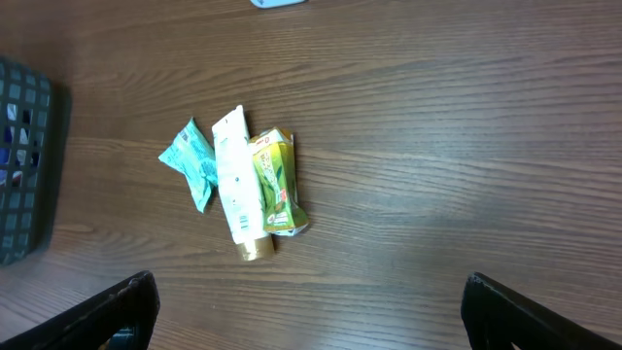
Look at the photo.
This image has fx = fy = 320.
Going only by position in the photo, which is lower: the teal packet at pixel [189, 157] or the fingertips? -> The fingertips.
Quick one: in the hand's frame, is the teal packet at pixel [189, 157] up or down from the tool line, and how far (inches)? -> Down 4.0in.
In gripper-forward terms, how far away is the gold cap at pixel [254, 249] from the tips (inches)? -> About 10.1in.
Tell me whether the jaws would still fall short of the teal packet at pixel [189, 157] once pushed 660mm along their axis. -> No.
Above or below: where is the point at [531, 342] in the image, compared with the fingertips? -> Below.
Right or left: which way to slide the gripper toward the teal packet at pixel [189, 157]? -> Left.
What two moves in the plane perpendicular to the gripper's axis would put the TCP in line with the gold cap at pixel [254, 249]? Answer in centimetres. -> Left 7.1cm and down 18.6cm.
